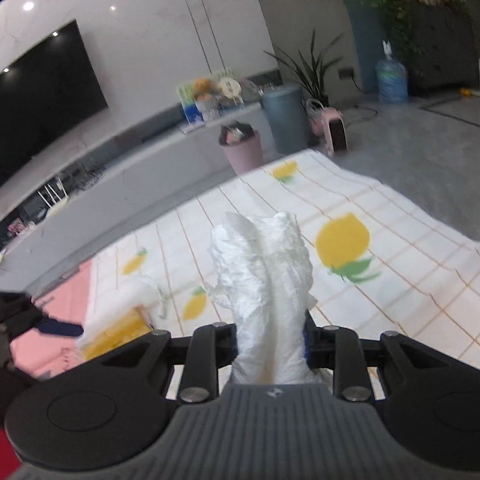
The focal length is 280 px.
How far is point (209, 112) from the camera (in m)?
1.534
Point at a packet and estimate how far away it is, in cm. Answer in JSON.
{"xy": [112, 334], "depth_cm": 27.2}
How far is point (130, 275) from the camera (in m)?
0.404
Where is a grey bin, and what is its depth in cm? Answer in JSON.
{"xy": [284, 116], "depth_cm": 142.6}
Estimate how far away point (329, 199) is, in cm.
41.1
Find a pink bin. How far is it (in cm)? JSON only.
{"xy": [242, 149], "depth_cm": 127.1}
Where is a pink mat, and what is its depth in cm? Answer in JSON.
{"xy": [63, 315], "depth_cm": 37.1}
